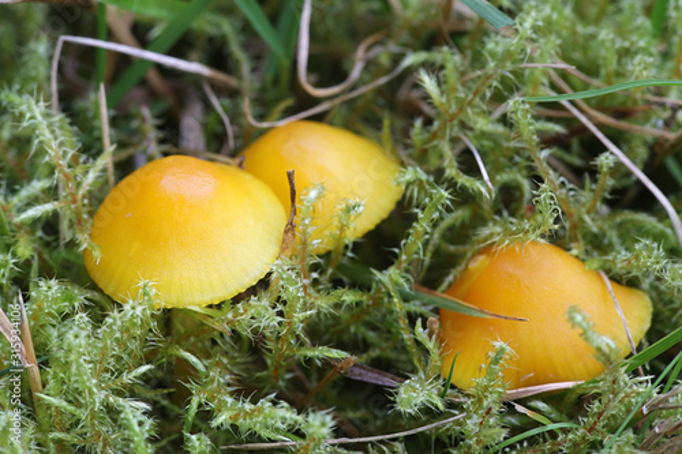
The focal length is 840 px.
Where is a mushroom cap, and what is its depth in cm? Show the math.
Position in the image: (544, 314)
Opposite edges: (441, 322), (651, 308)
Span in pixels = √((651 - 441)² + (322 - 308)²) = 210 px
Real span ≈ 3.0 cm
Depth = focal length × real span / span in pixels = 840 × 3.0 / 210 = 12.0 cm
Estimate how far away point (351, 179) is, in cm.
13.0
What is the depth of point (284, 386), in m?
0.125
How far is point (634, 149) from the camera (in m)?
0.141
